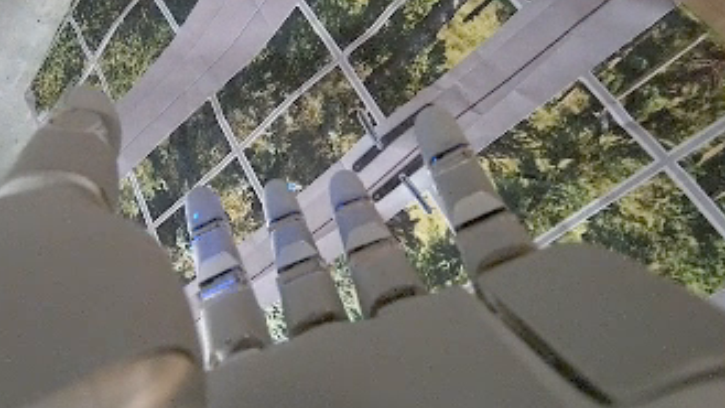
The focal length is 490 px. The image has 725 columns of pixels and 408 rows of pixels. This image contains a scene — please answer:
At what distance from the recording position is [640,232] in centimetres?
57.8

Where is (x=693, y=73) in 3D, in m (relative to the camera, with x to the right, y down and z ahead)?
(0.321, -0.121, 0.583)

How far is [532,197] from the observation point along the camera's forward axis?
0.61m

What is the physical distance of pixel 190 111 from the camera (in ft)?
2.58

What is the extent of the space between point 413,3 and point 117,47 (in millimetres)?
581

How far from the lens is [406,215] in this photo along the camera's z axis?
0.65m

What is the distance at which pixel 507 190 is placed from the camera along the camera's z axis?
2.013 ft

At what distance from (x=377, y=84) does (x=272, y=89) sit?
0.547ft

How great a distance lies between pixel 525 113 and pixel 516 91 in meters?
0.03

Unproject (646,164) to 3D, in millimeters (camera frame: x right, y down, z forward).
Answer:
(281, -38, 584)

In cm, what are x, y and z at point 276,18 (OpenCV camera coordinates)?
(-13.8, -26.7, 75.3)

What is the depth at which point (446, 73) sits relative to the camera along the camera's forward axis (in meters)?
0.65

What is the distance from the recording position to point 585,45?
2.000ft

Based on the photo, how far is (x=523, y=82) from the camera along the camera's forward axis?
62.3cm

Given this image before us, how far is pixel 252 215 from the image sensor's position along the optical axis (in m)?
0.72

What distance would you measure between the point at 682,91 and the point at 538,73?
130 mm

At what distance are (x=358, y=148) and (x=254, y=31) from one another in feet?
0.88

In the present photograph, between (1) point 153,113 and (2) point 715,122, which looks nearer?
(2) point 715,122

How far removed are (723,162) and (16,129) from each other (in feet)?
4.66
